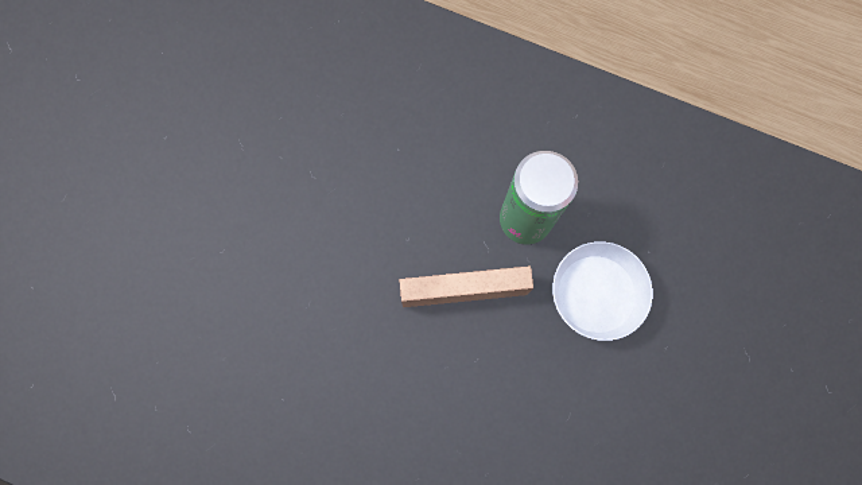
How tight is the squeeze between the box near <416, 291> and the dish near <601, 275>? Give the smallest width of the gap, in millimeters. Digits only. 20
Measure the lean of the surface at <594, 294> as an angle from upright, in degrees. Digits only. 90
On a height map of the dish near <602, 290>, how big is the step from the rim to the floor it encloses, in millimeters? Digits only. 24
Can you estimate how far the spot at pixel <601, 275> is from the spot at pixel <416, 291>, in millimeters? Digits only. 185
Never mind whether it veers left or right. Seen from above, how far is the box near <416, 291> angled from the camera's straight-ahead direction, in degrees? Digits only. 83
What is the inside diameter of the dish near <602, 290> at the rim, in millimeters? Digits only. 91
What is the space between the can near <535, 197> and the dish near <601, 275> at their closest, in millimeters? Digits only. 28
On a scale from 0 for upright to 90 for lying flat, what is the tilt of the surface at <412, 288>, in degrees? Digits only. 90
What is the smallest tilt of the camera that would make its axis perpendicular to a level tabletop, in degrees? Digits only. 12
